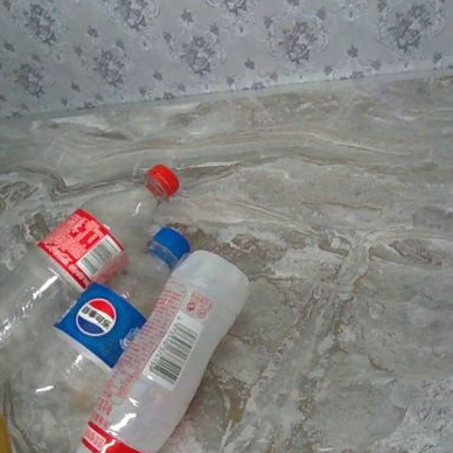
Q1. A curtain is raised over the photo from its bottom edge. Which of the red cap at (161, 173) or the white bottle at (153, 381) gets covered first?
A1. The white bottle.

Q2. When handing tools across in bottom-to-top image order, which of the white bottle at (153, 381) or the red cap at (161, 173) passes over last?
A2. The red cap.

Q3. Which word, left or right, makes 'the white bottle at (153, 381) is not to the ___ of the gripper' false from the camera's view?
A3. Left.

